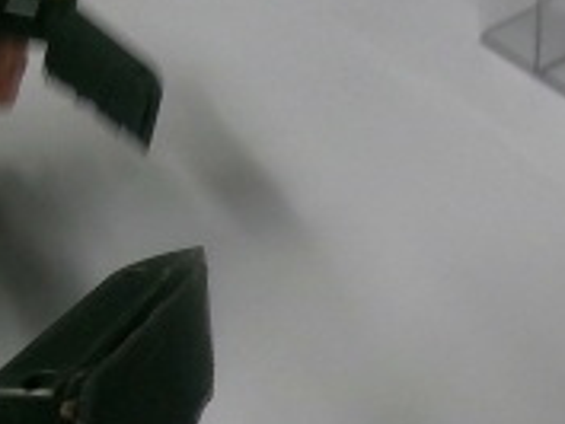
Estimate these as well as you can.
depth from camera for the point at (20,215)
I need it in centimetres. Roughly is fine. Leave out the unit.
30
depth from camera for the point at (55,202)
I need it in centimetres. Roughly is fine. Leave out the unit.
30
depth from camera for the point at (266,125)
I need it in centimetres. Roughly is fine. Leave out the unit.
31
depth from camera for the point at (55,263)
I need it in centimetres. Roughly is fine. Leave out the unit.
28
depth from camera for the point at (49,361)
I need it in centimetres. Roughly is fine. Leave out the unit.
7
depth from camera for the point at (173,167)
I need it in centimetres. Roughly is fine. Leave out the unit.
30
